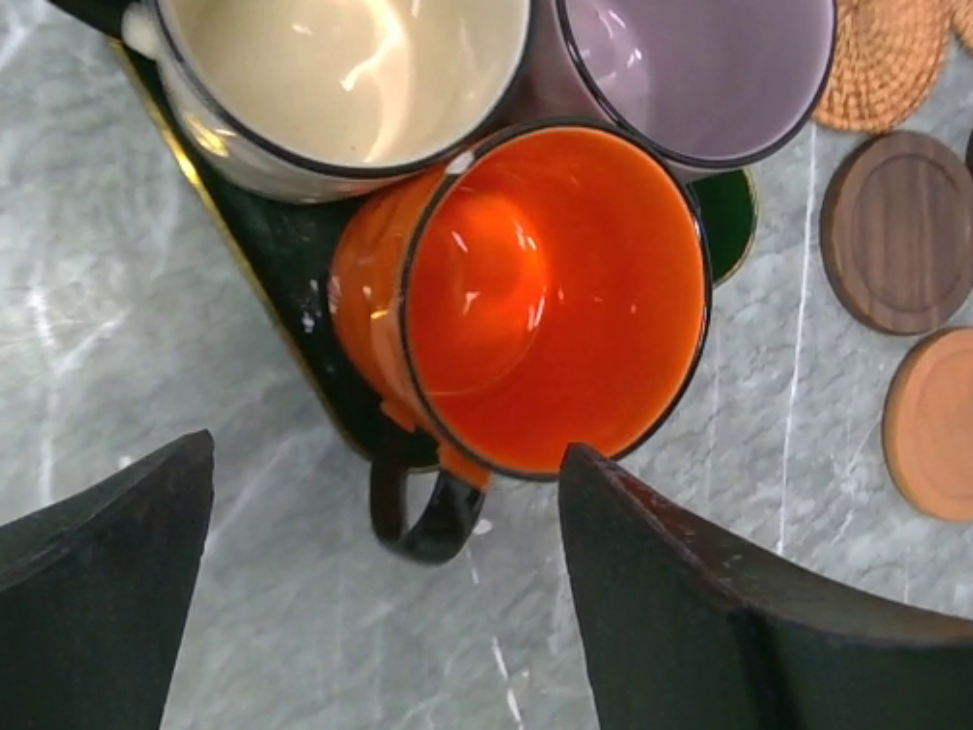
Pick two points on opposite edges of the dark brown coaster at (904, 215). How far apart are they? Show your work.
Physical size ≈ 8.7 cm
Edge pixels: (901, 132), (901, 333)
Size in the image = 333 - 132 = 201 px
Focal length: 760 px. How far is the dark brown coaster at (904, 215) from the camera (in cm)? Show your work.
Distance = focal length × physical size / size in the image = 760 × 8.7 / 201 = 32.9 cm
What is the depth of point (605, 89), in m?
0.28
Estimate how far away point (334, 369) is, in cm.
25.7
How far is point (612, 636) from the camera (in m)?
0.11
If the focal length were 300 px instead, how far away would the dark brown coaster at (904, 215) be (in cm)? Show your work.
Distance = focal length × physical size / size in the image = 300 × 8.7 / 201 = 13.0 cm
